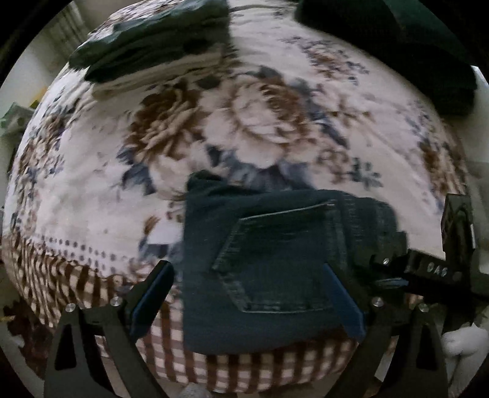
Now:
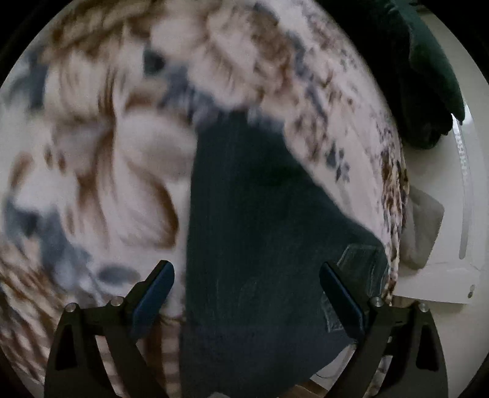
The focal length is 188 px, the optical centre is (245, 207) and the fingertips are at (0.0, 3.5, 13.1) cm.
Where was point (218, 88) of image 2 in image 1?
[256, 157]
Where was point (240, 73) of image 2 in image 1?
[268, 140]
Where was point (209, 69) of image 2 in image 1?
[247, 146]
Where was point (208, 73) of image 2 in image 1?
[247, 150]
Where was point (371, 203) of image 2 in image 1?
[415, 197]
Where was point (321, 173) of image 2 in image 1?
[349, 188]
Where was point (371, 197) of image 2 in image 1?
[414, 191]
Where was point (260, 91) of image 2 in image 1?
[285, 146]
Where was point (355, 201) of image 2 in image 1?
[394, 201]
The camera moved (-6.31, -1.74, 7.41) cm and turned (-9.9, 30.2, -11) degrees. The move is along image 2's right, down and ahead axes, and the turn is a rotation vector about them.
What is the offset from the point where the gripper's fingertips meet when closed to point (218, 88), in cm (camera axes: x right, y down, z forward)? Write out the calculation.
In image 1: (256, 157)
Lens distortion: too large to triangulate
Estimated depth ≈ 11.8 cm
Right of the camera ≈ -2.1 cm
Down from the camera ≈ -8.8 cm
From the fingertips = (right, down, depth) - fingertips = (-2.1, -8.8, 11.8) - (0.0, 3.5, 13.1) = (-2.1, -12.3, -1.3) cm
Would closing now pinch that exact spot? no
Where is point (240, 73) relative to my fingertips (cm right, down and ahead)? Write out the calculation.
In image 1: (268, 140)
Lens distortion: significant, but it mostly cancels in the depth
Without the rotation = (268, 140) rotated by (9.9, -30.2, 11) degrees = (181, 91)
Disparity in x = 181 - 240 = -59 px
Pixels from centre = 181 - 245 = -64 px
Depth = (focal length × move right - pixels from centre × move ahead) / disparity = (188 × (-6.31) - (-64) × 7.41) / (-59) = (-1186.28 - (-474.24)) / (-59) = -712.04 / (-59) = 12.1 cm
Right of the camera ≈ -0.4 cm
Down from the camera ≈ -10.5 cm
From the fingertips = (right, down, depth) - fingertips = (-0.4, -10.5, 12.1) - (0.0, 3.5, 13.1) = (-0.4, -14.0, -1.0) cm
Would closing now pinch that exact spot? no
